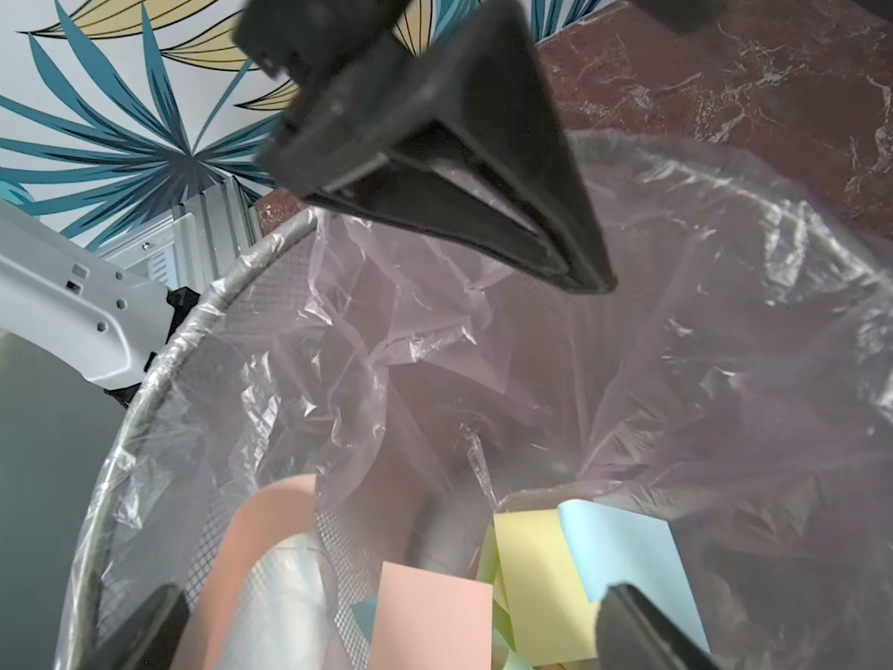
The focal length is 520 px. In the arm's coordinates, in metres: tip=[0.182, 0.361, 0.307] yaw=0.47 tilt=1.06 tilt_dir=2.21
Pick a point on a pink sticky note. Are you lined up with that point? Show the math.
Pink sticky note: at (432, 658)
Going straight down, the gripper lands at: (497, 646)
Gap right in the picture ≈ -0.025 m
Gap up in the picture ≈ -0.004 m
Picture right, in the arm's axes = (cos(yaw), sin(yaw)) = (cos(0.47), sin(0.47)) = (0.892, 0.453)
Picture up, in the arm's axes = (-sin(yaw), cos(yaw)) = (-0.453, 0.892)
Move = gap right × picture right + gap up × picture up = -0.025 × (0.892, 0.453) + (-0.004) × (-0.453, 0.892) = (-0.020, -0.015) m
New position = tip + move = (0.182, 0.361) + (-0.020, -0.015) = (0.162, 0.346) m
Distance to move = √((-0.020)² + (-0.015)²) = 0.025 m
Lined up (within 0.02 m)? 0.025 ≥ 0.02, so no
